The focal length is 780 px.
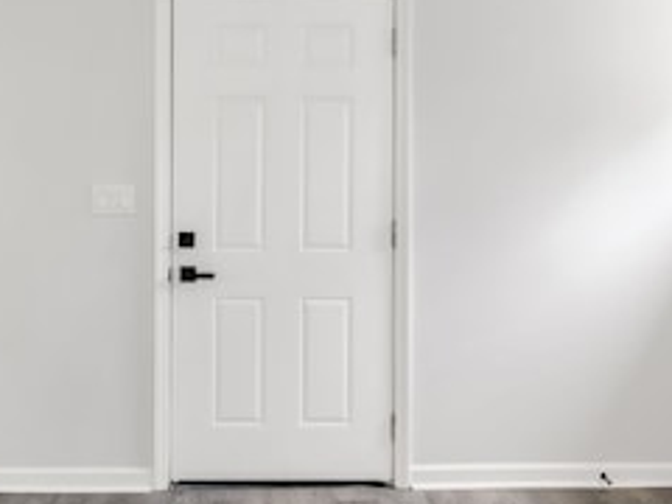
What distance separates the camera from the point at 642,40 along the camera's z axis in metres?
3.19

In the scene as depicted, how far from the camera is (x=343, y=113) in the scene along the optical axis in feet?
10.3

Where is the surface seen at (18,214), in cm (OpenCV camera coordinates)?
(-128, -16, 304)

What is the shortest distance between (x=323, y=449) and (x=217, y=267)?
33.5 inches

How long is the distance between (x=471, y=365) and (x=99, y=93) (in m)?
1.86

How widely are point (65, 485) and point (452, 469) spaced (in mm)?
1551

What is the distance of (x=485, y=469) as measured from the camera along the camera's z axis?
3339 millimetres

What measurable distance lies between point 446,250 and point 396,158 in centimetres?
43

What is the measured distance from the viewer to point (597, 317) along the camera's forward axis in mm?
3317

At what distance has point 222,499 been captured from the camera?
315cm

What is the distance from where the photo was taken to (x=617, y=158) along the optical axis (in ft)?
10.6

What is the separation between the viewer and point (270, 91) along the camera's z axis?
3082mm

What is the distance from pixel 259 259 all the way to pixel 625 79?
65.2 inches

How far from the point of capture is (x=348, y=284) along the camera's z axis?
127 inches

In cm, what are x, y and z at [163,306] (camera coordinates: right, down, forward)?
(-70, 21, 314)

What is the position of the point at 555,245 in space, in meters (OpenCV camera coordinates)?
(0.88, -0.05, 3.26)

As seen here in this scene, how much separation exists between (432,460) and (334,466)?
1.30ft

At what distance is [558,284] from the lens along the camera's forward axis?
329 cm
